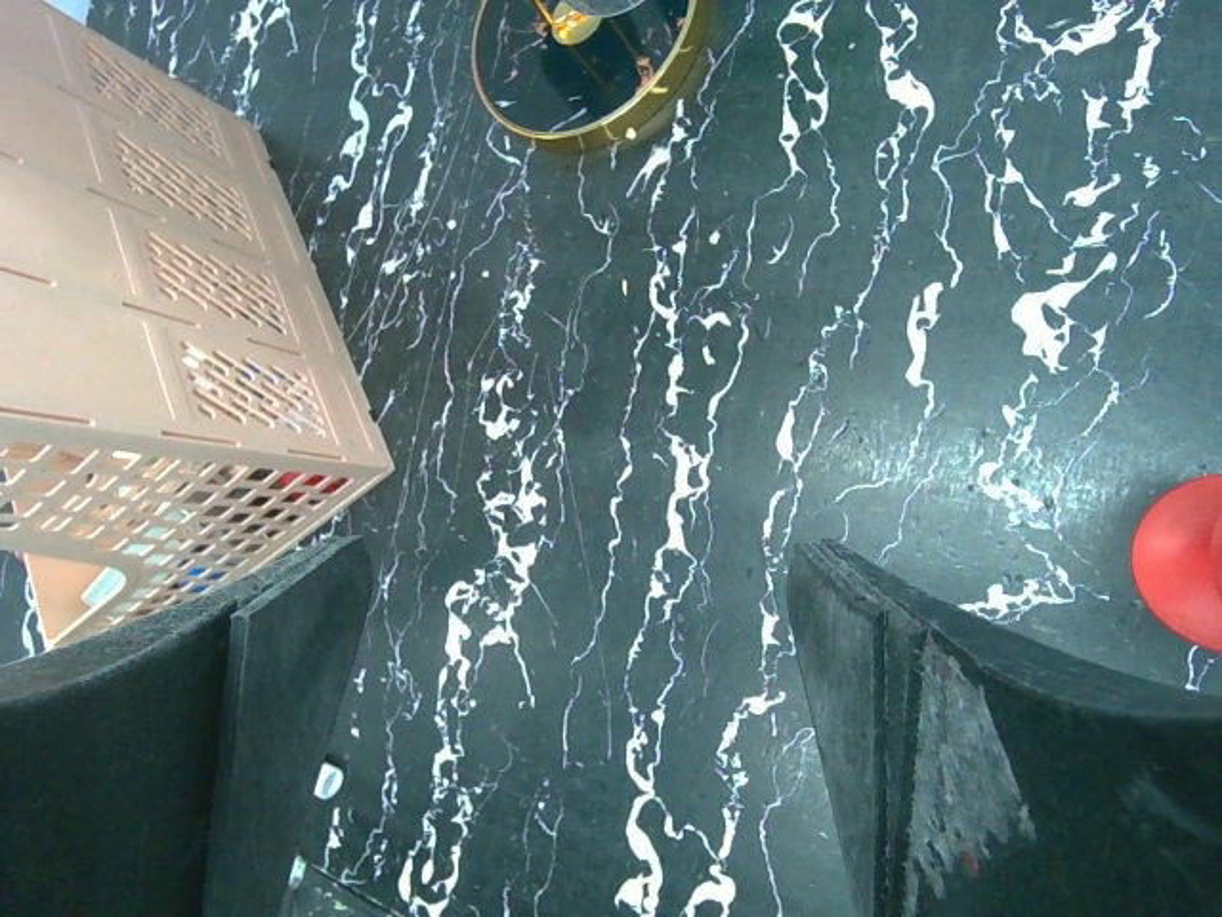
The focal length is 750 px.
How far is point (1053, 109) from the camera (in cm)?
35.6
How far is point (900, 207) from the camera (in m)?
0.382
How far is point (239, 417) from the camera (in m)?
0.410
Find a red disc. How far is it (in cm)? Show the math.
Pixel: (1177, 543)
Edges: (1176, 488), (1176, 633)
Span in pixels = 633 − 488 = 145 px
Actual span ≈ 6.1 cm
Distance from the camera = focal length × actual span / span in pixels = 750 × 6.1 / 145 = 31.6 cm
